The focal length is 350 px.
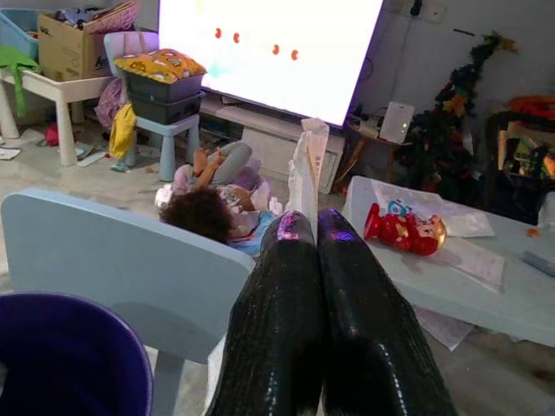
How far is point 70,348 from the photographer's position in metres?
0.434

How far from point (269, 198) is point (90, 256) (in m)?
0.842

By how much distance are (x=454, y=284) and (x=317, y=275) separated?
846 mm

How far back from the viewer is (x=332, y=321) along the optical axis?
6.0cm

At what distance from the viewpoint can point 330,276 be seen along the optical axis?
0.066 meters

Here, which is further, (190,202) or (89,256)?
(190,202)

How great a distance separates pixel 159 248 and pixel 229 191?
75.3 cm

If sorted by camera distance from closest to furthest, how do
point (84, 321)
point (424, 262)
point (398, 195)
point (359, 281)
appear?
1. point (359, 281)
2. point (84, 321)
3. point (424, 262)
4. point (398, 195)

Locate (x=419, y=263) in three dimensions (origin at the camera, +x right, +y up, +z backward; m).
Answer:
(0.333, -0.142, -0.838)

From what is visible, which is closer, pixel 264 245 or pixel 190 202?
pixel 264 245

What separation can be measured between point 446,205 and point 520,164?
621 mm

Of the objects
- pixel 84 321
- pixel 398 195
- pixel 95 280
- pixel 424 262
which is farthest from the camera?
pixel 398 195

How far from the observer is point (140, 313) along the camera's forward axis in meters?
0.505

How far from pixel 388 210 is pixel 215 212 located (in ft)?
1.529

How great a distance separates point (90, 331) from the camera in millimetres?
418

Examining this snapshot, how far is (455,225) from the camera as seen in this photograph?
1.010m

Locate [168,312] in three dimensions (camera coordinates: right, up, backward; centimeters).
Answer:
(-15.3, -15.3, -49.4)

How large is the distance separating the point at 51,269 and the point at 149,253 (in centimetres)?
16.3

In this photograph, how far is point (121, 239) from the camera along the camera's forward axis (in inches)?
18.46

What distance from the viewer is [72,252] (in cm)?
49.1

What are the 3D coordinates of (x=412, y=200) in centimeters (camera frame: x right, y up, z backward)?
(41.9, 0.8, -111.1)

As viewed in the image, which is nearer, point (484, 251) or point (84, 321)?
point (84, 321)

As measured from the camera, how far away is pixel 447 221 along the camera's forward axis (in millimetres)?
1016
